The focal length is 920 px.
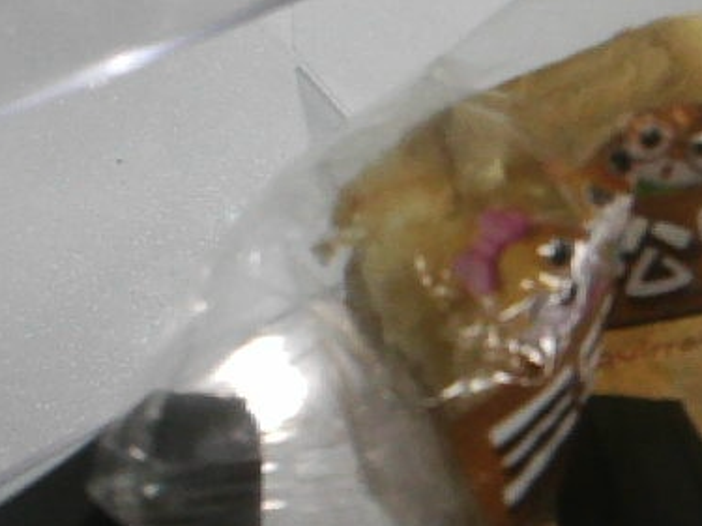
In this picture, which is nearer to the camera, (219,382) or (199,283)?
(219,382)

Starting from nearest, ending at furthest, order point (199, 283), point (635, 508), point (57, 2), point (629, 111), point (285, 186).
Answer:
point (635, 508) → point (629, 111) → point (199, 283) → point (285, 186) → point (57, 2)

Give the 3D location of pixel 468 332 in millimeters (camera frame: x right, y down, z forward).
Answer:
(13, 8, 99)

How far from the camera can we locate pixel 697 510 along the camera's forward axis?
89 mm

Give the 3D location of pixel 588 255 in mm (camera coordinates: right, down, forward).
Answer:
(28, -1, 106)

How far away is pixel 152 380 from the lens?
285 mm

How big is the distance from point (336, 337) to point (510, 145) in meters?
0.034

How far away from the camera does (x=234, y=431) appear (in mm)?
101

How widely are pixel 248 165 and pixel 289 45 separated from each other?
0.062m

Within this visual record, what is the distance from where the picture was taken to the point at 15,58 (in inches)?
14.08

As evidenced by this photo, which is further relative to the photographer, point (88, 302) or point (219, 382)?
point (88, 302)

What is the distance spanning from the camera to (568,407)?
0.338 ft

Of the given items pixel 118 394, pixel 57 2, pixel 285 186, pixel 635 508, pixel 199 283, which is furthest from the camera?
pixel 57 2

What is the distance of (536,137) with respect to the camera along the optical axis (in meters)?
0.118

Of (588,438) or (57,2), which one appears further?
(57,2)

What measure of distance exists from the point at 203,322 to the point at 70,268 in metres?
0.049

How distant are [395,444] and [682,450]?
0.032 meters

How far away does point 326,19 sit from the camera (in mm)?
374

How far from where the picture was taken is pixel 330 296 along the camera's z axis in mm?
108

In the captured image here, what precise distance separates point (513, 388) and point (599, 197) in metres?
0.029

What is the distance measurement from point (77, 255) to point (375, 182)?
217 millimetres

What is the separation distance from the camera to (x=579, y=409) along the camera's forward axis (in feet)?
0.348

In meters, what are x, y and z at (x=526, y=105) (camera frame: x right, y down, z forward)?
(0.024, -0.022, 0.124)
